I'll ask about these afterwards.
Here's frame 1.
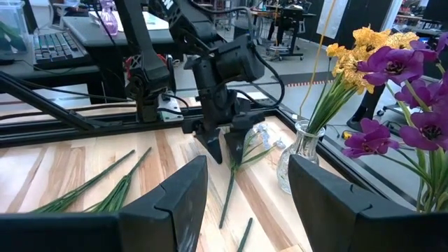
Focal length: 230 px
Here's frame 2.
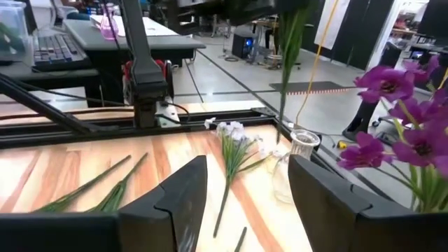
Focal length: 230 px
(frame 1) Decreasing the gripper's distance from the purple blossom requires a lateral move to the right.
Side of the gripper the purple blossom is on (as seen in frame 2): right
